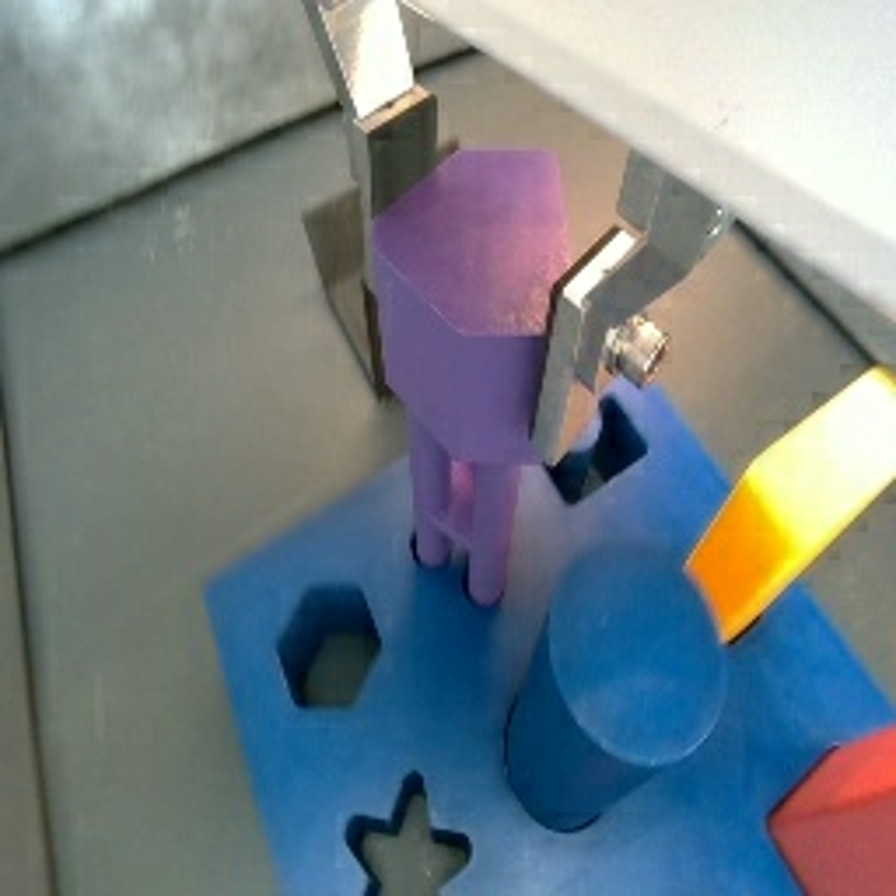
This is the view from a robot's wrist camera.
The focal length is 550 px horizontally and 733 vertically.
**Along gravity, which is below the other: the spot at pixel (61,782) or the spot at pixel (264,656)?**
It's the spot at pixel (61,782).

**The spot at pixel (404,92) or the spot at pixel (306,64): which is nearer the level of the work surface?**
The spot at pixel (306,64) is lower.

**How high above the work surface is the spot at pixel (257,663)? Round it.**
Its height is 5 cm.

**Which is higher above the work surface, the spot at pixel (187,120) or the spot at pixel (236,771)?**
It's the spot at pixel (187,120).

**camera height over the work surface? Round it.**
It's 27 cm up.

